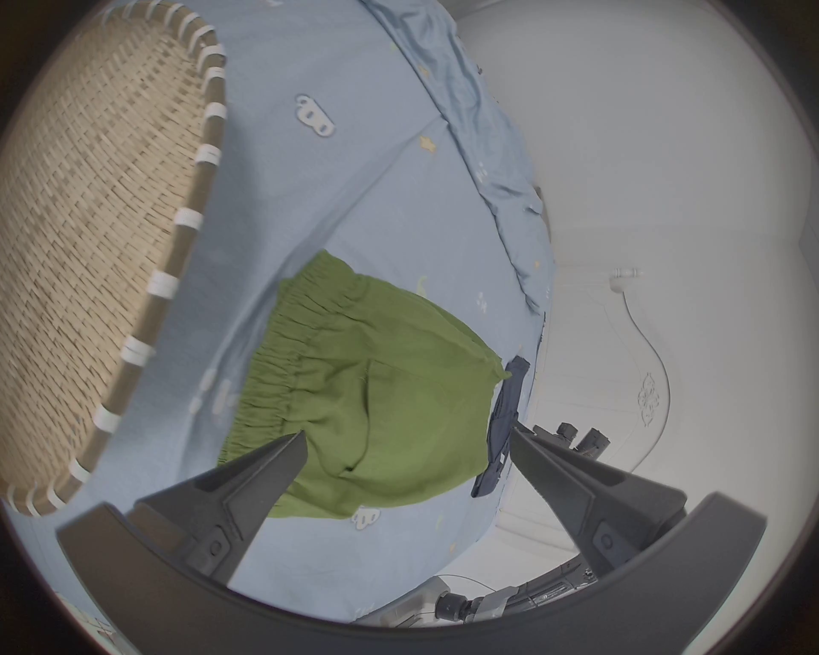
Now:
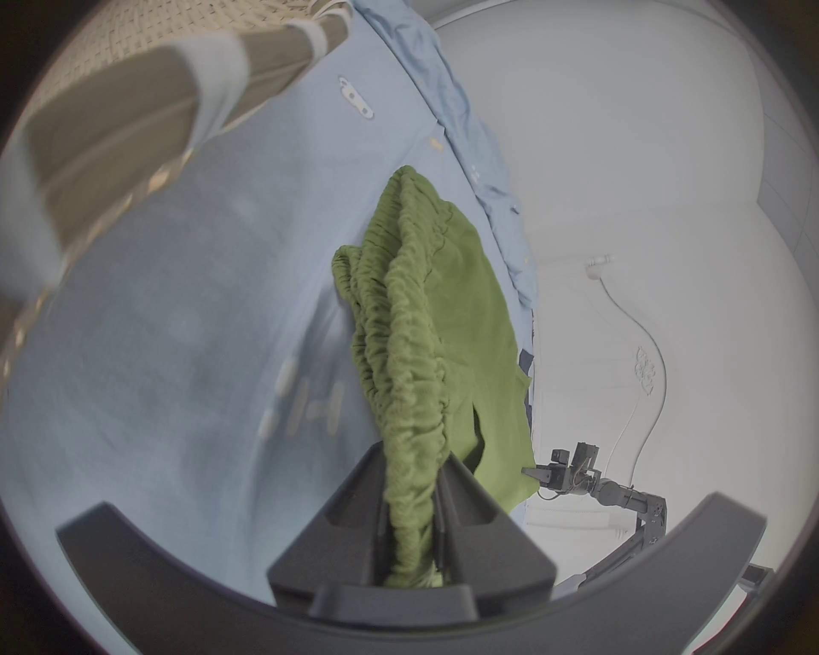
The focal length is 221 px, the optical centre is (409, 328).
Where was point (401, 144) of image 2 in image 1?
[366, 155]
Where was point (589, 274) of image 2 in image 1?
[613, 286]
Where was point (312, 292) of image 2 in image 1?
[236, 320]
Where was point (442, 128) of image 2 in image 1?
[444, 123]
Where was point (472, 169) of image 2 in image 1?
[478, 167]
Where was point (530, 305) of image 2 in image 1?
[539, 311]
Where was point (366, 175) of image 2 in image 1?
[306, 204]
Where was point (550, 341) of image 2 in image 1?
[558, 349]
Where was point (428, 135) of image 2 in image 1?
[418, 135]
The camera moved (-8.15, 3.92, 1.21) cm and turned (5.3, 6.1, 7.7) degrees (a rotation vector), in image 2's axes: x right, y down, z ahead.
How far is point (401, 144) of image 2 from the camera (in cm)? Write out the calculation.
Same point in image 1: (366, 155)
Lens distortion: too large to triangulate
Depth by eye ≈ 19.4 cm
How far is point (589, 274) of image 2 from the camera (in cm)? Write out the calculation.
Same point in image 1: (613, 286)
Lens distortion: too large to triangulate
Depth by eye ≈ 105.6 cm
